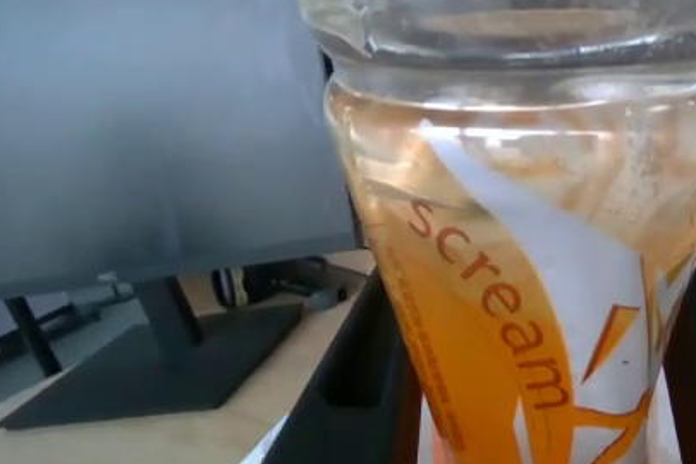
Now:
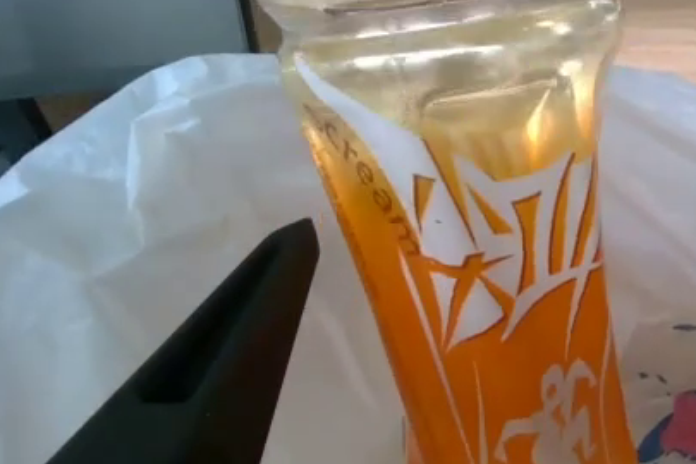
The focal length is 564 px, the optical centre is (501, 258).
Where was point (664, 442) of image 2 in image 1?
out of view
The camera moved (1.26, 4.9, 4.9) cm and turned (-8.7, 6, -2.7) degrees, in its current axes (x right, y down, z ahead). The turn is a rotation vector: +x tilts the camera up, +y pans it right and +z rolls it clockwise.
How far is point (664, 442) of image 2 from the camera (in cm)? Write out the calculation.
In image 1: out of view, so can't triangulate
Depth ≈ 20.6 cm
